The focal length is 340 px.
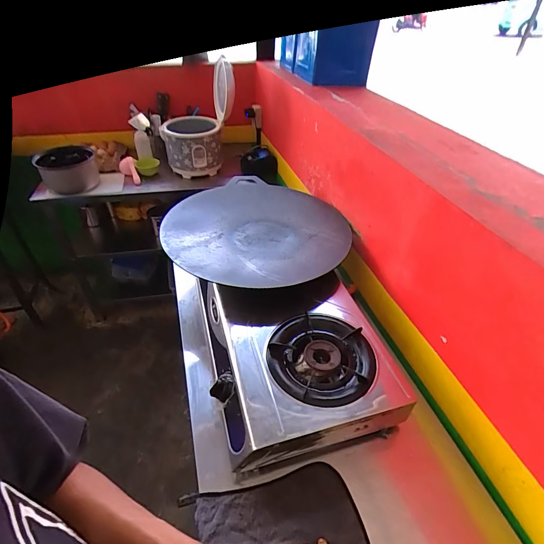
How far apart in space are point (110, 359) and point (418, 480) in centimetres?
171.9

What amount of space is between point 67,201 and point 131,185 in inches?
20.98

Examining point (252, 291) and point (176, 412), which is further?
point (176, 412)

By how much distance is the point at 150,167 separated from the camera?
1.720 meters

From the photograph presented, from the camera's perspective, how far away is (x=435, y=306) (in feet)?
2.408

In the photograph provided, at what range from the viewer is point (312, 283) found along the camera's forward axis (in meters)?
0.801

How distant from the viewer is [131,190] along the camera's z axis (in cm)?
154.9

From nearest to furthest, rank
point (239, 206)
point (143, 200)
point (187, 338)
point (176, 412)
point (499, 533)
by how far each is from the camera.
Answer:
point (499, 533)
point (187, 338)
point (239, 206)
point (176, 412)
point (143, 200)

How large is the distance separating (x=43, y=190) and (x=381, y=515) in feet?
5.421

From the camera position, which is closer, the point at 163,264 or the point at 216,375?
the point at 216,375

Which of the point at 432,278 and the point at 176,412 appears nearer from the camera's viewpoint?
the point at 432,278

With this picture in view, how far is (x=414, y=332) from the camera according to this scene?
808 millimetres

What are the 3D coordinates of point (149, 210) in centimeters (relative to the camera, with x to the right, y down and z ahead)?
(-68.5, -34.4, 189.2)

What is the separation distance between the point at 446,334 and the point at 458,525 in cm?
34.5

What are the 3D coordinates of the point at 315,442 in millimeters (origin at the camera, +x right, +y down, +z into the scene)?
(80, 316, 626)

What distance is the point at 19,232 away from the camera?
74.93 inches

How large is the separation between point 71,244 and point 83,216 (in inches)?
6.87

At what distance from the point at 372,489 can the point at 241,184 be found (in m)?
1.011

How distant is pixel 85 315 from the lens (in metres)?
2.072

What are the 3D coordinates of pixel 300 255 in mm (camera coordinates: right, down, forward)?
(79, -45, 927)

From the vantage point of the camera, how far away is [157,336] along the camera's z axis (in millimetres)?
1936

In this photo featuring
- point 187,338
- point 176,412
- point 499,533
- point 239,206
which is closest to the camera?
point 499,533

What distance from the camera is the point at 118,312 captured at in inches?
81.43
